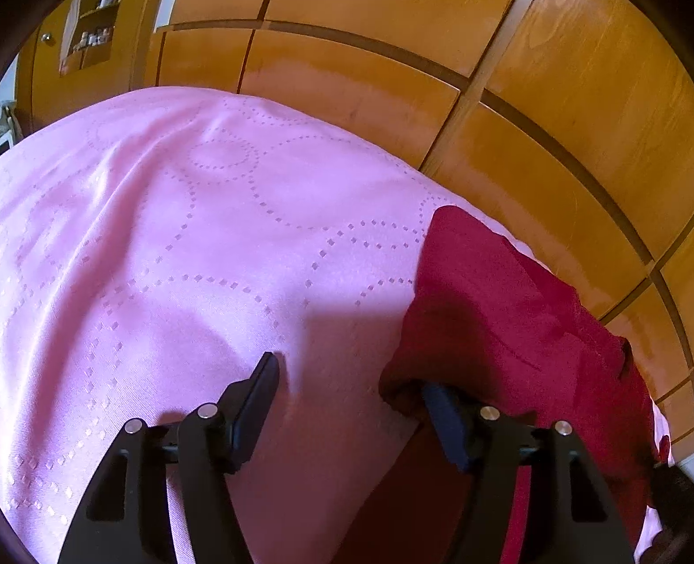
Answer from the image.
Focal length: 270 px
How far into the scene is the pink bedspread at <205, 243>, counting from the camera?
125mm
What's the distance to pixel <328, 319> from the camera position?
122mm
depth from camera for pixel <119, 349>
77mm
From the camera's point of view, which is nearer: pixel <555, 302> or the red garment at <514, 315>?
the red garment at <514, 315>
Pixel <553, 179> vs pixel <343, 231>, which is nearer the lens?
pixel <343, 231>
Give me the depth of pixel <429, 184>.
258mm
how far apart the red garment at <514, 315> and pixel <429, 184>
165mm
